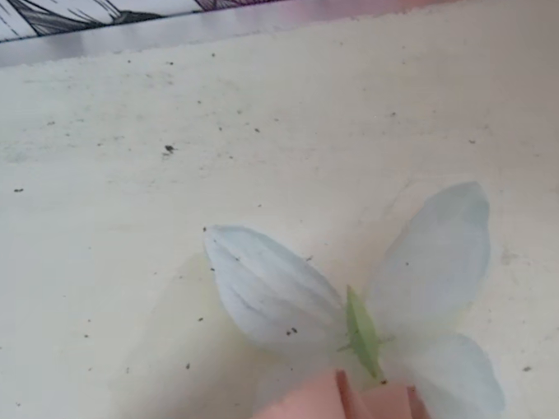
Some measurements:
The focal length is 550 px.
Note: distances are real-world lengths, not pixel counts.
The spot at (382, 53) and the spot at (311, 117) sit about 3.5 cm from each other.
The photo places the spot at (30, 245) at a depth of 23.2 cm.
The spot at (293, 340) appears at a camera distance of 19.8 cm.
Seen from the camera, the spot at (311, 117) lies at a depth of 21.6 cm.
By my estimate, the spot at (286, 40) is 22.6 cm from the camera.
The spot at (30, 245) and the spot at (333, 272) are 12.1 cm apart.
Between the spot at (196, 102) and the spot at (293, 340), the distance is 9.6 cm.
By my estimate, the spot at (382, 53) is 21.5 cm from the camera.
